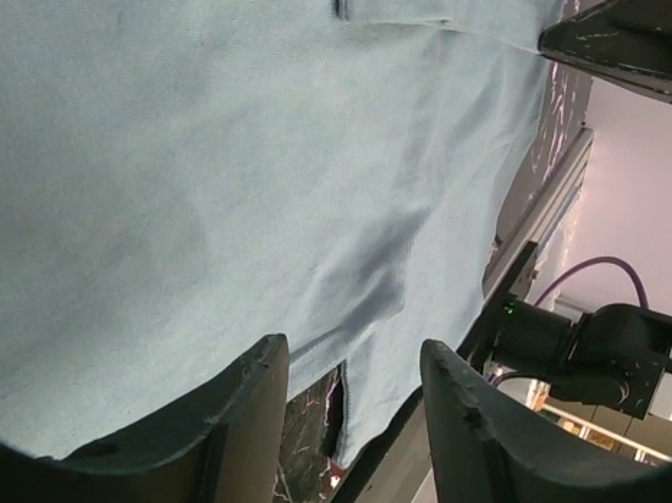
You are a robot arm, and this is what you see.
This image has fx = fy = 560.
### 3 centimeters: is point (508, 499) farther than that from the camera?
yes

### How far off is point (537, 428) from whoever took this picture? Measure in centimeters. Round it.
approximately 8 centimeters

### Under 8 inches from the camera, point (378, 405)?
no

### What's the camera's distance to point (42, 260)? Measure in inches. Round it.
approximately 5 inches

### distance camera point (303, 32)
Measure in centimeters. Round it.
approximately 18 centimeters

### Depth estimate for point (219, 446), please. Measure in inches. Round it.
approximately 3 inches

